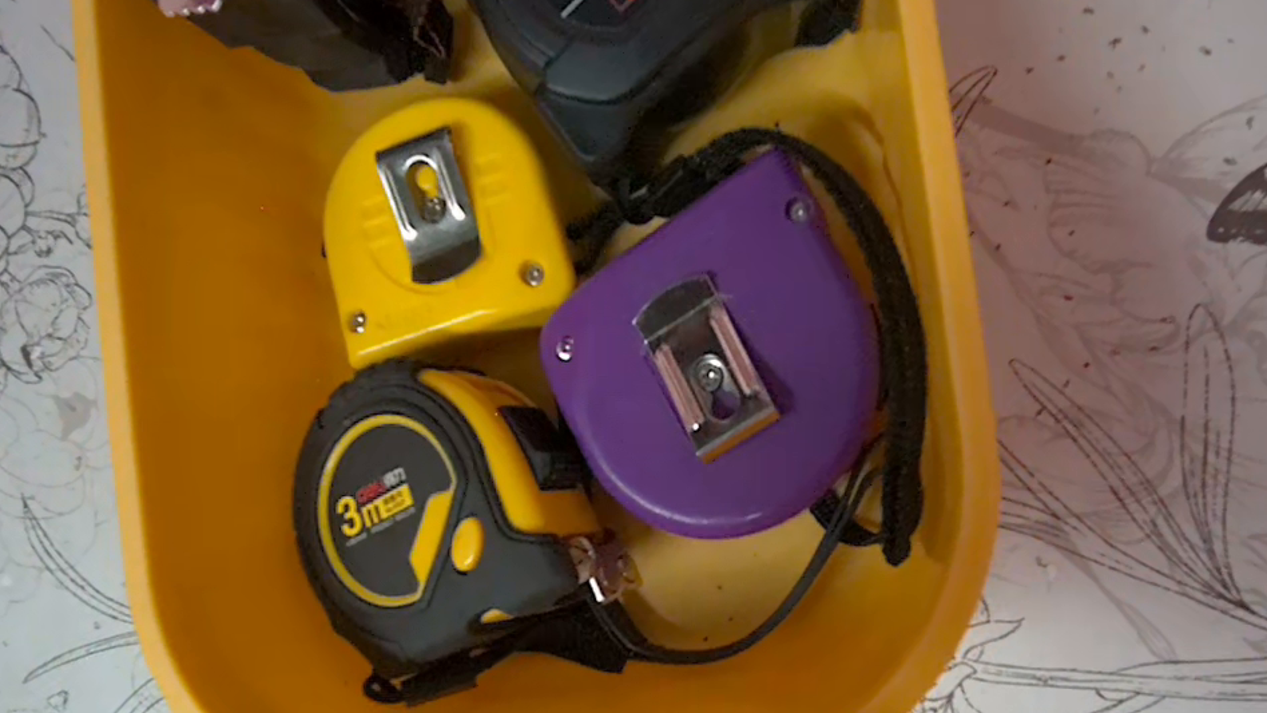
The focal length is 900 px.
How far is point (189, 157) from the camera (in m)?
0.20
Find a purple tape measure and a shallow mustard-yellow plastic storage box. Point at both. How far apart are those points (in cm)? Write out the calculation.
Purple tape measure: pixel (711, 348), depth: about 18.8 cm
Shallow mustard-yellow plastic storage box: pixel (211, 137), depth: about 20.2 cm
Gap in the image plane: about 12.1 cm
Depth gap = 20.2 - 18.8 = 1.4 cm
Straight-line distance = sqrt(gap in the image plane^2 + depth gap^2) = sqrt(12.1^2 + 1.4^2) = 12.2 cm
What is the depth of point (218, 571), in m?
0.19
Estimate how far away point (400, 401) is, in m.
0.19
